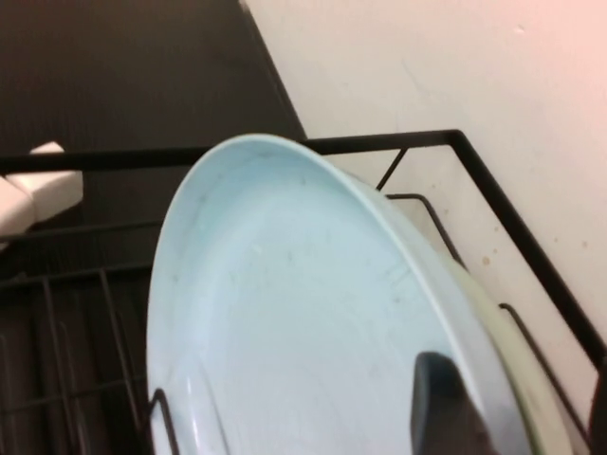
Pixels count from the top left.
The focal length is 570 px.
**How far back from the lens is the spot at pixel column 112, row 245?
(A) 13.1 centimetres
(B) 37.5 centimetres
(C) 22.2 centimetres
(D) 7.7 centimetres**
(B) 37.5 centimetres

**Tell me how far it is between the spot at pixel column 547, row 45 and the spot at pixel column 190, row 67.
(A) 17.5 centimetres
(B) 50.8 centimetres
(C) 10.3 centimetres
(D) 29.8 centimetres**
(D) 29.8 centimetres

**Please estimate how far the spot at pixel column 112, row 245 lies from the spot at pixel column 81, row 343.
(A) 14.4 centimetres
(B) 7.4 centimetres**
(B) 7.4 centimetres

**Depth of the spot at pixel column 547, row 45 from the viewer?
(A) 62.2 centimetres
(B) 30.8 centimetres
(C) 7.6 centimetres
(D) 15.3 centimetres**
(B) 30.8 centimetres

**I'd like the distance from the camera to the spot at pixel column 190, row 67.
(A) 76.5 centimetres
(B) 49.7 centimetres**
(B) 49.7 centimetres

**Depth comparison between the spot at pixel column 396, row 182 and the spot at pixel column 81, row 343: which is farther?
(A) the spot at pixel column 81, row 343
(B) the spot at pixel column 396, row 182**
(B) the spot at pixel column 396, row 182

